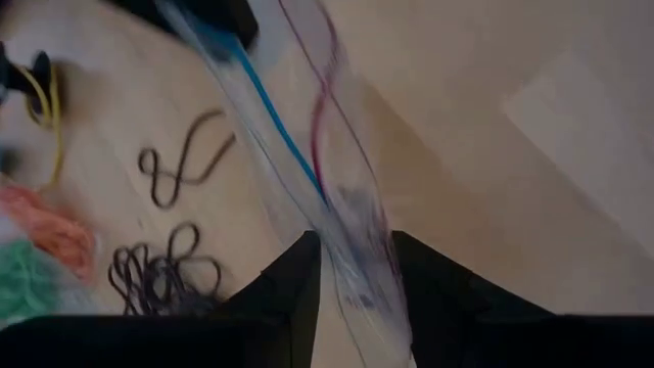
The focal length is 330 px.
Prompt: How far does the point at (243, 186) lie from the point of view of this shot?
Response: 25.4 cm.

Prompt: Which one's further back, the point at (577, 282) or the point at (398, 64)?
Response: The point at (398, 64).

Prompt: Depth order question: does the point at (164, 215) come after the point at (292, 133) going away from the camera?
Response: Yes.

Prompt: Kindly provide the distance between the point at (577, 282) and the point at (164, 215).
Response: 29.8 cm.

Prompt: How far off is the point at (461, 112) from whoever took this picture?
Response: 19.4 cm.

Prompt: The point at (117, 221) is how far from the camera?
Response: 31.1 cm.

